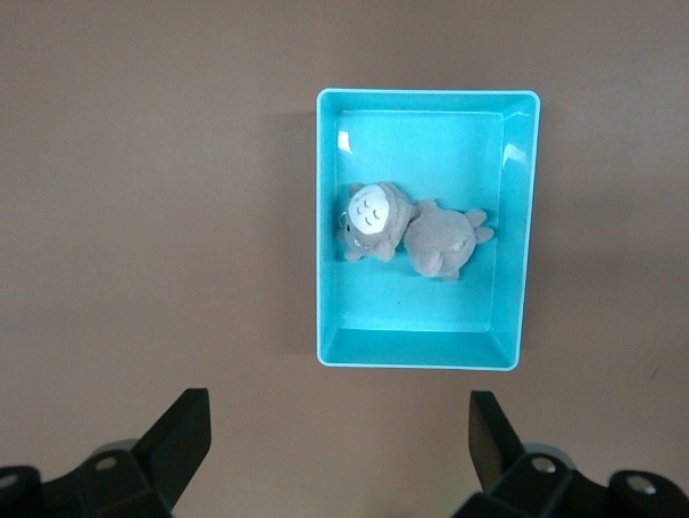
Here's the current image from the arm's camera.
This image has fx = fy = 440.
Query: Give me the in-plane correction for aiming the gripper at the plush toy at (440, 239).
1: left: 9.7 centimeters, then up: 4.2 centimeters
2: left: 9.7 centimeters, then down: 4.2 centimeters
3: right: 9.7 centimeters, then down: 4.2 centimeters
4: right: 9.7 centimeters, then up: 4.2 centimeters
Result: 4
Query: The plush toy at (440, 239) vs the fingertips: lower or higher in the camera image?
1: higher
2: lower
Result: 1
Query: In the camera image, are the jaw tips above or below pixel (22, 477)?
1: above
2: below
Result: 1
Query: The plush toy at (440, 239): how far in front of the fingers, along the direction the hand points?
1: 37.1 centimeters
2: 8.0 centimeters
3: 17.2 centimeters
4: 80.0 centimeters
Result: 1
